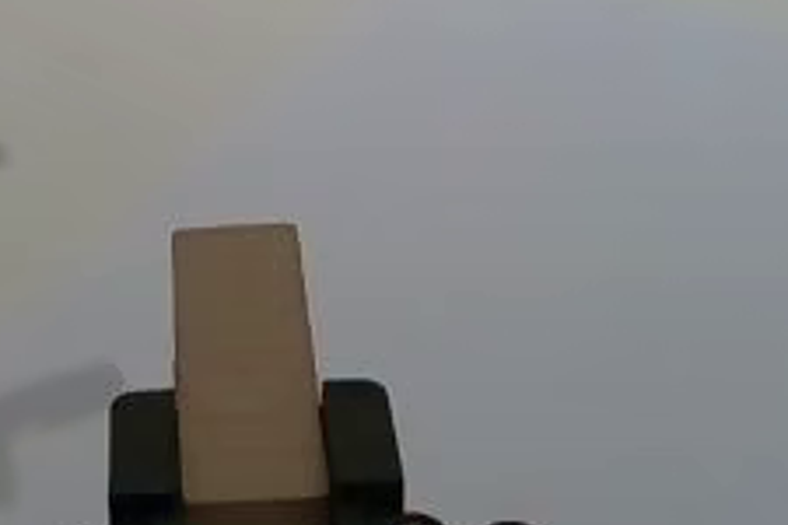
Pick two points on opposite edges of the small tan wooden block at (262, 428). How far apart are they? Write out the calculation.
True span ≈ 1.7 cm
Endpoints: (182, 433), (322, 426)
Span in pixels = √((322 − 182)² + (433 − 426)²) = 140 px
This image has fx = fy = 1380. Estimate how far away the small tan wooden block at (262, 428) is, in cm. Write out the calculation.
Distance = focal length × true span ÷ span in pixels = 1380 × 1.7 ÷ 140 = 16.8 cm
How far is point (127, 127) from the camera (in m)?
0.34
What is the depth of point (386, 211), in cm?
31.8
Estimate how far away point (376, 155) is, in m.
0.34
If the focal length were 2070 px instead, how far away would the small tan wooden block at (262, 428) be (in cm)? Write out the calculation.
Distance = focal length × true span ÷ span in pixels = 2070 × 1.7 ÷ 140 = 25.1 cm
